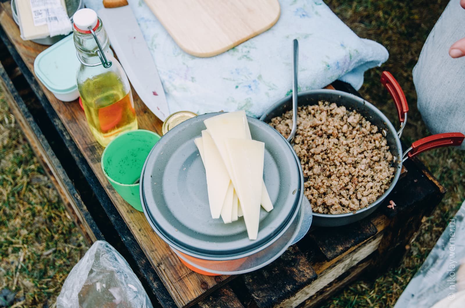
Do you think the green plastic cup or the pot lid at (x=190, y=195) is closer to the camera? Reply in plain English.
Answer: The pot lid, it seems.
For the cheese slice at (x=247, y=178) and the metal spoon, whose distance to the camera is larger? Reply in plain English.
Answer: The more distant is the metal spoon.
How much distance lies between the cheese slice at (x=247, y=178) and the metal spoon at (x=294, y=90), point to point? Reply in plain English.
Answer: Close to 22.3cm.
